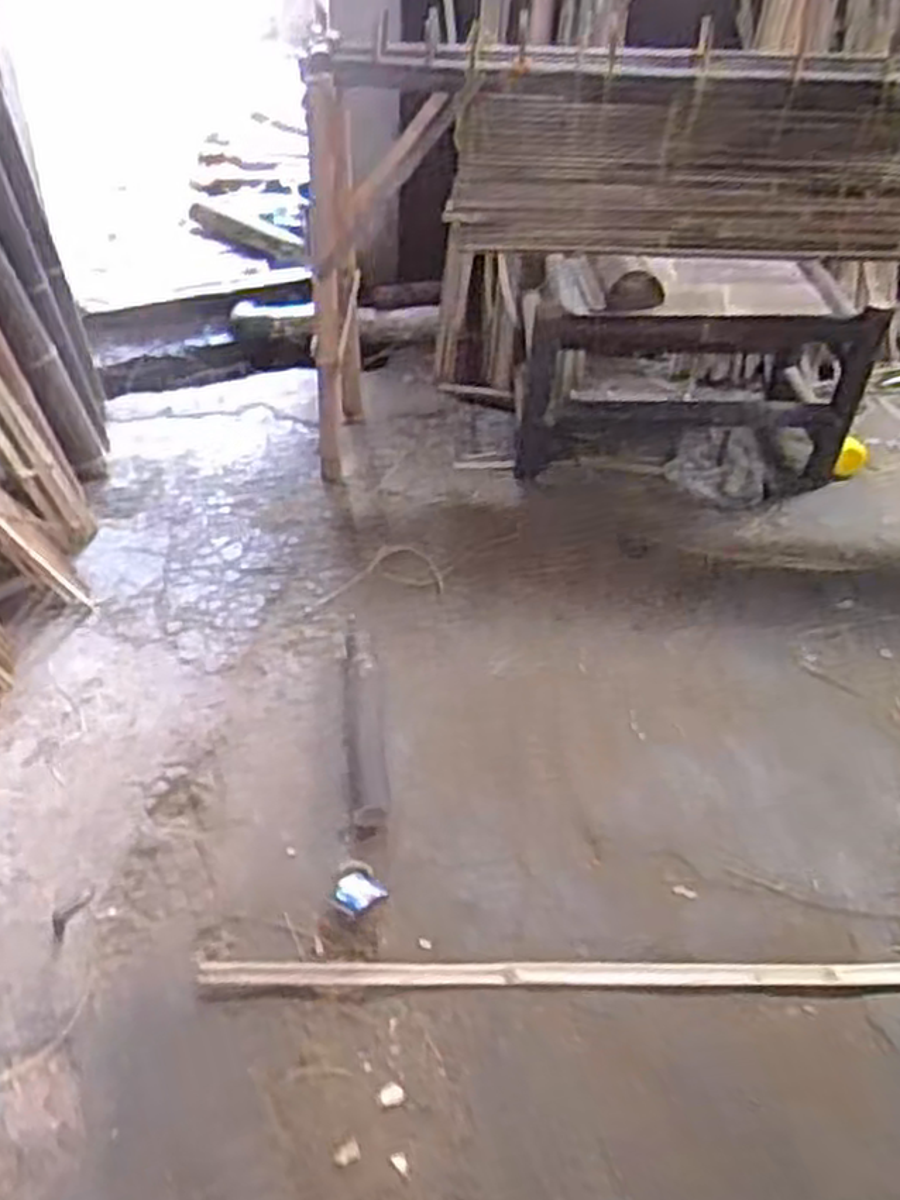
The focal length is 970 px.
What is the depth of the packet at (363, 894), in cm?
164.1
